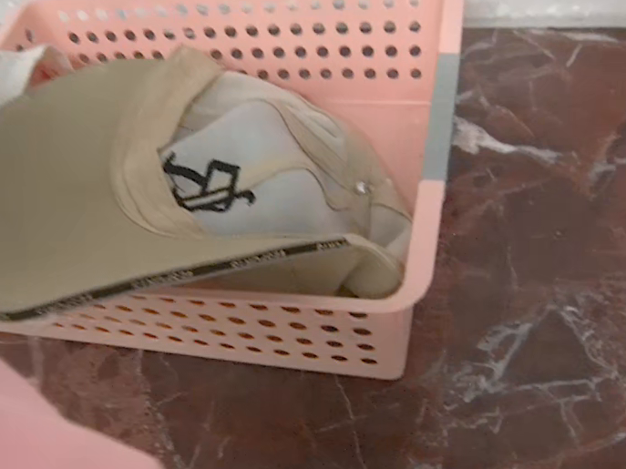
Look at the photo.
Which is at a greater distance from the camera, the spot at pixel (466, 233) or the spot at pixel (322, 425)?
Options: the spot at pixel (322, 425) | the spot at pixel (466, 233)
the spot at pixel (466, 233)

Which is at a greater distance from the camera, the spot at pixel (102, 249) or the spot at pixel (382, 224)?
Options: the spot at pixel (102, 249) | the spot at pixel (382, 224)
the spot at pixel (382, 224)

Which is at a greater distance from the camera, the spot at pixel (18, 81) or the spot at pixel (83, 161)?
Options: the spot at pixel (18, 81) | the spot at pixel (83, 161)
the spot at pixel (18, 81)

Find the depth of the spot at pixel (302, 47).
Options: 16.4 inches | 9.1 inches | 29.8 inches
16.4 inches

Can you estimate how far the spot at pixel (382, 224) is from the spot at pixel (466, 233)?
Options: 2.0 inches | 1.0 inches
2.0 inches

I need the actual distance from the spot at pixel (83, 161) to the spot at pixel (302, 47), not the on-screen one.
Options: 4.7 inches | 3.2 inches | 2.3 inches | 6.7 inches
6.7 inches

